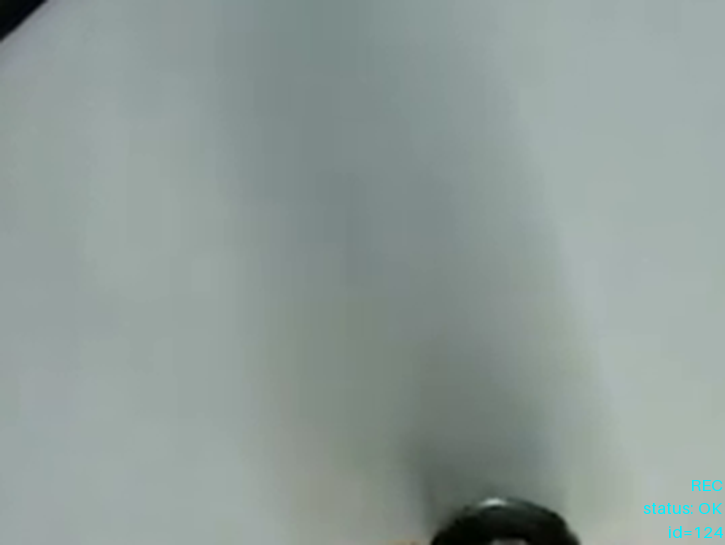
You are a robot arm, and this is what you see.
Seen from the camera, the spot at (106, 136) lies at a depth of 7.5 inches.
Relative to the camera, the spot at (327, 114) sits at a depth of 6.8 inches.
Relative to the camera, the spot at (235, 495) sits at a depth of 5.7 inches.
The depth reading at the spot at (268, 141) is 6.8 inches.
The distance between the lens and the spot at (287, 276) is 6.3 inches.
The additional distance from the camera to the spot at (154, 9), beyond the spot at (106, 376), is 1.6 inches.
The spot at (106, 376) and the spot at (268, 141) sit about 3.4 inches from each other.
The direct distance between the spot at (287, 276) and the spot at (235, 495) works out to 2.4 inches.
